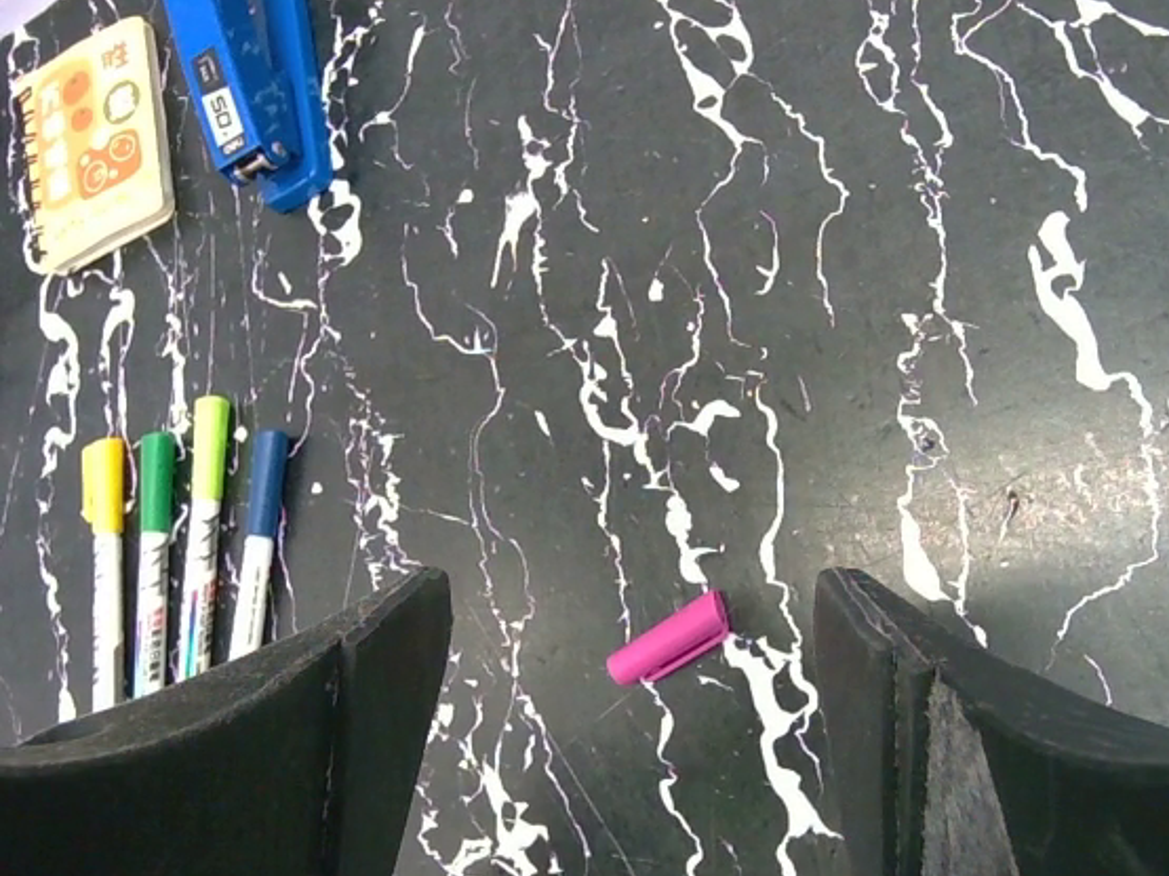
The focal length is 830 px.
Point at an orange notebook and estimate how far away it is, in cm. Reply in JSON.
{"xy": [95, 140], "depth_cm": 37.6}
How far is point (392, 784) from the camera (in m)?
0.12
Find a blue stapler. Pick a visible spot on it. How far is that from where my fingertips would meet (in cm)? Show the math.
Where the fingertips would meet: pixel (630, 583), depth ~ 14.9 cm
Blue stapler: pixel (249, 83), depth ~ 31.2 cm
Forward = object depth - fingertip depth = 31.2 - 14.9 = 16.3 cm
Right of the fingertips ~ -15.4 cm
Down from the fingertips ~ -17.2 cm
Total distance = sqrt(forward**2 + right**2 + down**2) = sqrt(16.3**2 + (-15.4)**2 + (-17.2)**2) = 28.3 cm
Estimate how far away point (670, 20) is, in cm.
28.5
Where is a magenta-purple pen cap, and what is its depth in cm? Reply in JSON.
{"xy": [700, 624], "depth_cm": 24.8}
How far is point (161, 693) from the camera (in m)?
0.09
